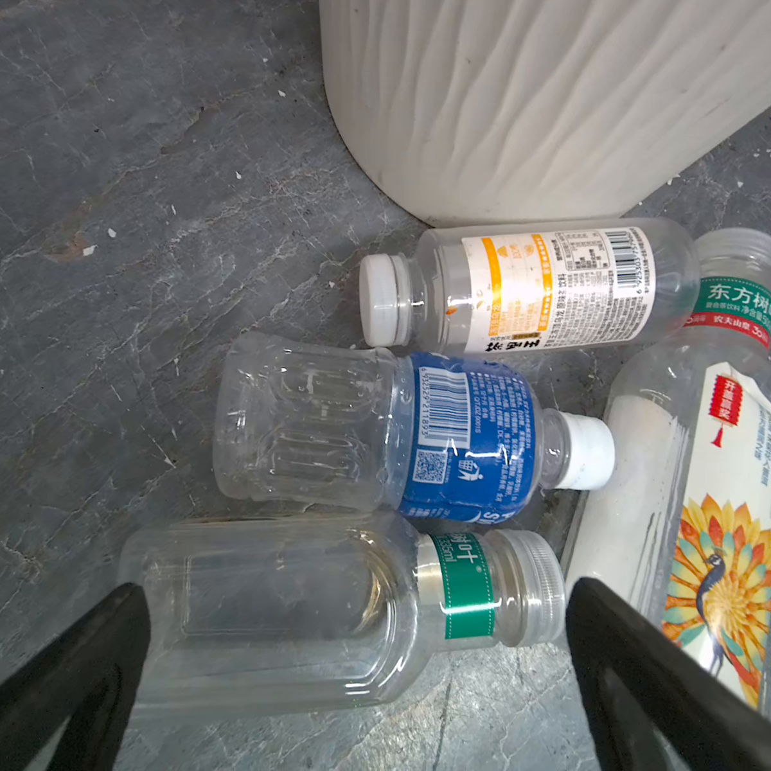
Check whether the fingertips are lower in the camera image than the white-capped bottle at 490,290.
yes
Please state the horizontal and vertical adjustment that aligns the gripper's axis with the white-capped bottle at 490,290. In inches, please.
right: 2.2 in, then up: 1.3 in
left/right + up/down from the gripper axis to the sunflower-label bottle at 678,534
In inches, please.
right: 4.6 in, then down: 1.3 in
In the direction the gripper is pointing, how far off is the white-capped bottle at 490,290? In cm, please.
11.0 cm
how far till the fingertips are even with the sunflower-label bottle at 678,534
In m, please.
0.051 m
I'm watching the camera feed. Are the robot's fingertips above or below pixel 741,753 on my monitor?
above
